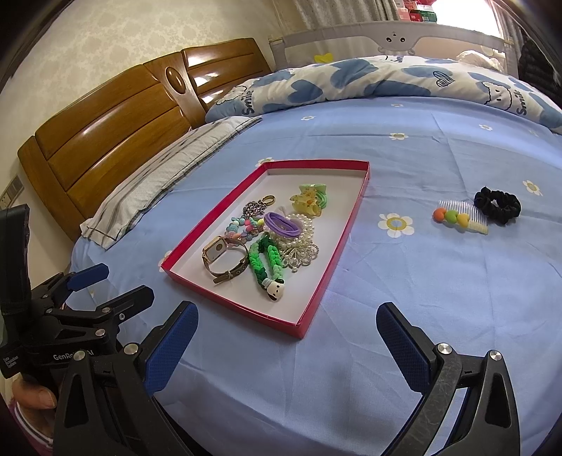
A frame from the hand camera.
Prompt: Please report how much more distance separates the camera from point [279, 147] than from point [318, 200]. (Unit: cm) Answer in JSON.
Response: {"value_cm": 22.4}

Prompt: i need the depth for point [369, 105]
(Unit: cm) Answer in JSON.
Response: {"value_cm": 62.6}

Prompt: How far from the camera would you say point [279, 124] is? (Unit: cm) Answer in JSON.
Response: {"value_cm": 68.5}

